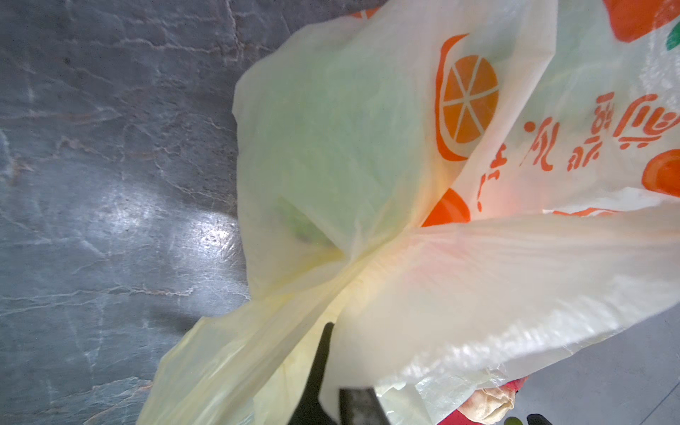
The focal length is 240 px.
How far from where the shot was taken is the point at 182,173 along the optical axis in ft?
0.354

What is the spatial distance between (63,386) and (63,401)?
10 millimetres

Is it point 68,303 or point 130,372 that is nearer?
point 68,303

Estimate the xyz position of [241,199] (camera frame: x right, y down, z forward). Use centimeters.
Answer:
(-5.1, -0.1, 12.3)

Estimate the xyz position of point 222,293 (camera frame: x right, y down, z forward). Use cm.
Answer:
(-6.9, 5.0, 14.1)

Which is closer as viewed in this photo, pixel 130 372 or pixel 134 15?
pixel 134 15

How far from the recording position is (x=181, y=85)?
0.096 meters

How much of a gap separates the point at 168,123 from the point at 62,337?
0.110 m

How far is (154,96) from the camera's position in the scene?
0.306 feet

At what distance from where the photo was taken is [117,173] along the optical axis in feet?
0.321

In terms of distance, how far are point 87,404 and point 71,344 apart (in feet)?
0.142

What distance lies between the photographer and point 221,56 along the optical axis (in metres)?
0.098

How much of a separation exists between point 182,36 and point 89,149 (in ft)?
0.177

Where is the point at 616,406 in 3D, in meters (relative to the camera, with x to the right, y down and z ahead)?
(0.652, 0.453, 0.564)

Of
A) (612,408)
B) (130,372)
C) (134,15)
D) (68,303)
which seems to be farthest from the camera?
(612,408)

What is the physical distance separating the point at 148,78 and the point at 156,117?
1.3 cm

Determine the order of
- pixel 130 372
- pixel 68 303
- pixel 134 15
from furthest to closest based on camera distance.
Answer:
1. pixel 130 372
2. pixel 68 303
3. pixel 134 15

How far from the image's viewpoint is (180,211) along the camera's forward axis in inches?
4.47

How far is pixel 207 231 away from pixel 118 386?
102 mm

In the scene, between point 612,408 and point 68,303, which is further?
point 612,408

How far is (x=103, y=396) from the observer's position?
134 millimetres

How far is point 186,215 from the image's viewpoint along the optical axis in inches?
4.54

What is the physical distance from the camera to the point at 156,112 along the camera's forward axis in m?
0.095
